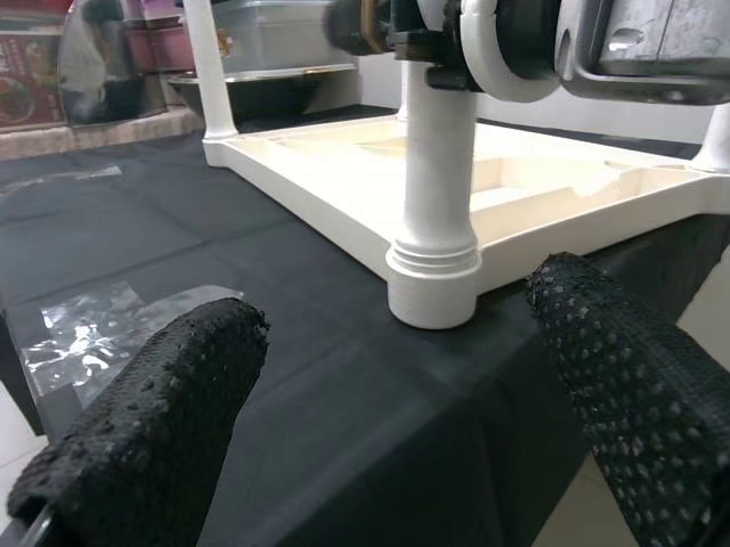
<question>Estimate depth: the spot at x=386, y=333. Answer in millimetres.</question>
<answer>254 mm.</answer>
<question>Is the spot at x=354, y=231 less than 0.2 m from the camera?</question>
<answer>Nope.</answer>
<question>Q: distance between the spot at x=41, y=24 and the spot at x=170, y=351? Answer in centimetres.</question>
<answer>123.0 cm.</answer>
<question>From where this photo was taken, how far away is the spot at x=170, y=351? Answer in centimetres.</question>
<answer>7.1 cm.</answer>
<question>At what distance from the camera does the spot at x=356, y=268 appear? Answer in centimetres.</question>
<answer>33.1 cm.</answer>
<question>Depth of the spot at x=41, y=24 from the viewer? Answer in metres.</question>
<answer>0.968 m.</answer>
